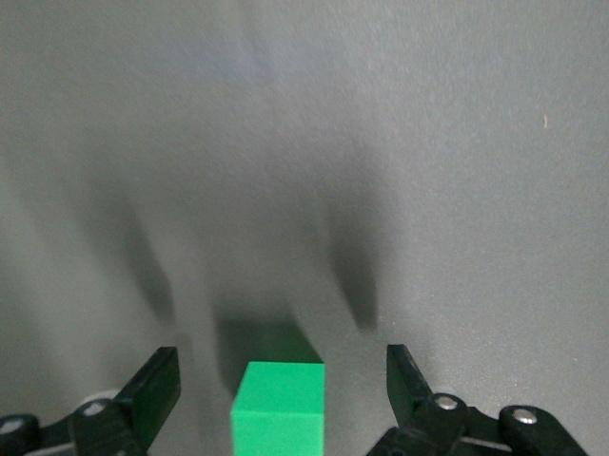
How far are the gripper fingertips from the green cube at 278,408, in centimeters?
2.6 cm

